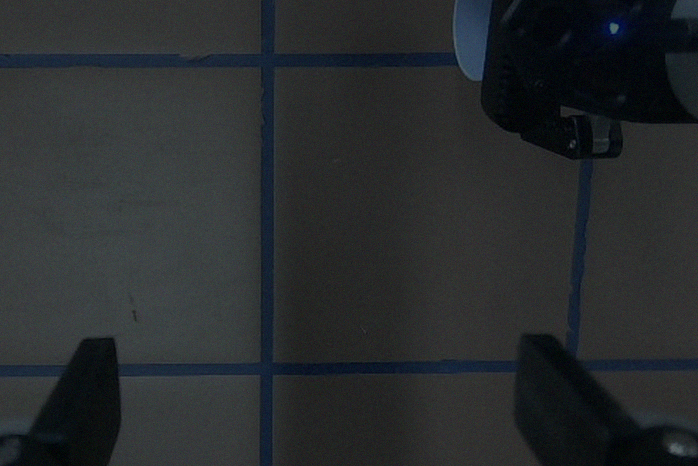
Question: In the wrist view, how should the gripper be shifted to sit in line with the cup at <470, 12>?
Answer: It needs 114 mm to the right and 95 mm up.

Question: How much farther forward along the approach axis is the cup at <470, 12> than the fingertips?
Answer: About 305 mm, forward only.

